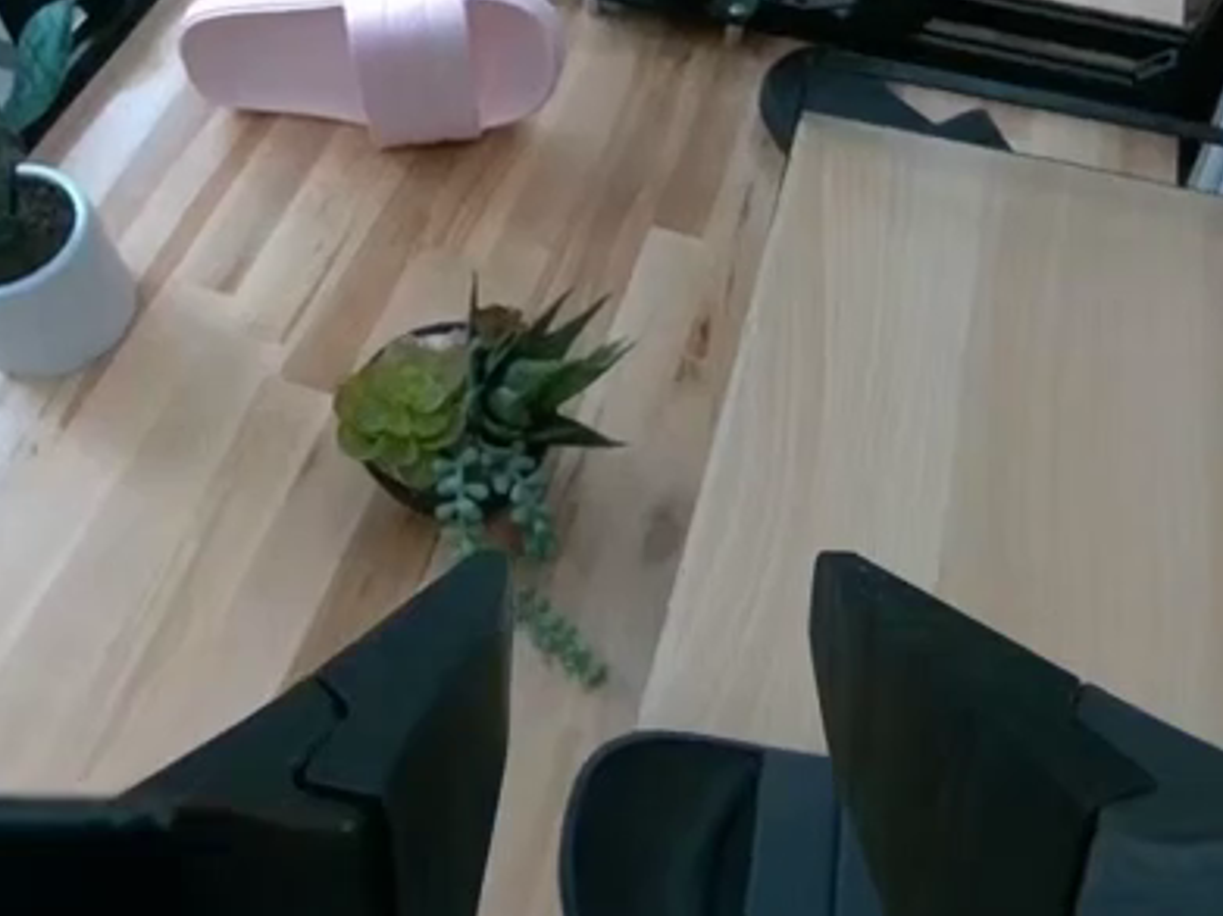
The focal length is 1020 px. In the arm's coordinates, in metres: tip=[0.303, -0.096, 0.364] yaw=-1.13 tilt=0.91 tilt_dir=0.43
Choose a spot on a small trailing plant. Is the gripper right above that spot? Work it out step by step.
Small trailing plant: at (451, 423)
Going straight down, the gripper lands at: (623, 890)
Offset right in the image ≈ -0.074 m
Offset up in the image ≈ 0.215 m
Image right, in the arm's axes = (cos(yaw), sin(yaw)) = (cos(-1.13), sin(-1.13)) = (0.427, -0.904)
Image up, in the arm's axes = (-sin(yaw), cos(yaw)) = (0.904, 0.427)
Move = offset right * image right + offset up * image up = -0.074 * (0.427, -0.904) + 0.215 * (0.904, 0.427) = (0.163, 0.159) m
New position = tip + move = (0.303, -0.096) + (0.163, 0.159) = (0.466, 0.063) m
Distance to move = sqrt(0.163^2 + 0.159^2) = 0.228 m
Lined up (within 0.02 m)? 0.228 >= 0.02, so no
